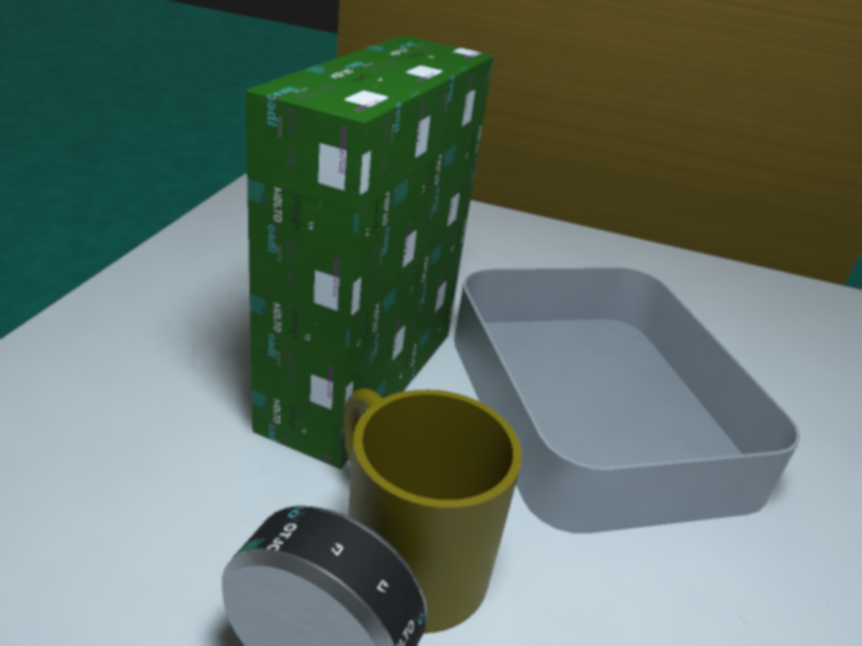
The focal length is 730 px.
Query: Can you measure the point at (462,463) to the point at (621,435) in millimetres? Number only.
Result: 154
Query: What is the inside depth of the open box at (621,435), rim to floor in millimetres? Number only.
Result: 49
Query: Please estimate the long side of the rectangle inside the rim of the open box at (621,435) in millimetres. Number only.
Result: 210
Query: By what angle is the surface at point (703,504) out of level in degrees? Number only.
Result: 90
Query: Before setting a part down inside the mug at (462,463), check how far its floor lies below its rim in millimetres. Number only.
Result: 86
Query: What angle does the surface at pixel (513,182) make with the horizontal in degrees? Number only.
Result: 90
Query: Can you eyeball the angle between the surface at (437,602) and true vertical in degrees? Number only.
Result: 1
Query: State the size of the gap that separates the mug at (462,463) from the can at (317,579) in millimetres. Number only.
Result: 13
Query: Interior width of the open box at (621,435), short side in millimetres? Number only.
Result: 162
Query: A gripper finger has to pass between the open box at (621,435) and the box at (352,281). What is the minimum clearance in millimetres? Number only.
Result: 5
